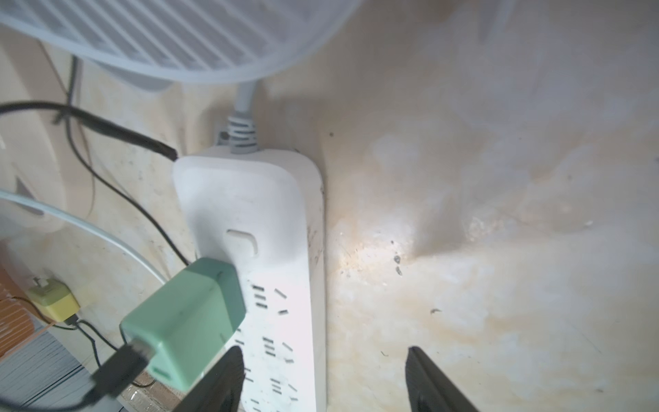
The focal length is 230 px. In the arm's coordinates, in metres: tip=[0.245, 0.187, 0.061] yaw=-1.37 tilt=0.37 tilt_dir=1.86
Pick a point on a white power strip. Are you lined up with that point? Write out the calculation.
White power strip: pixel (250, 199)
Where the gripper would land: (356, 269)
Gap right in the picture ≈ -0.041 m
Gap up in the picture ≈ 0.047 m
Picture right, in the arm's axes = (cos(yaw), sin(yaw)) = (cos(-1.37), sin(-1.37)) = (0.199, -0.980)
Picture up, in the arm's axes = (-sin(yaw), cos(yaw)) = (0.980, 0.199)
Move = gap right × picture right + gap up × picture up = -0.041 × (0.199, -0.980) + 0.047 × (0.980, 0.199) = (0.038, 0.050) m
New position = tip + move = (0.245, 0.187) + (0.038, 0.050) = (0.283, 0.237) m
Distance to move = √(0.038² + 0.050²) = 0.063 m
Lined up (within 0.02 m)? 0.063 ≥ 0.02, so no
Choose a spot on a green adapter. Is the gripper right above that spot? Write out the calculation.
Green adapter: pixel (188, 318)
Where the gripper would land: (356, 269)
Gap right in the picture ≈ -0.058 m
Gap up in the picture ≈ 0.005 m (measured parallel to the ground, though from here the point appears below the landing spot)
Picture right, in the arm's axes = (cos(yaw), sin(yaw)) = (cos(-1.37), sin(-1.37)) = (0.199, -0.980)
Picture up, in the arm's axes = (-sin(yaw), cos(yaw)) = (0.980, 0.199)
Move = gap right × picture right + gap up × picture up = -0.058 × (0.199, -0.980) + 0.005 × (0.980, 0.199) = (-0.007, 0.058) m
New position = tip + move = (0.245, 0.187) + (-0.007, 0.058) = (0.238, 0.245) m
Distance to move = √((-0.007)² + 0.058²) = 0.058 m
Lined up (within 0.02 m)? 0.058 ≥ 0.02, so no
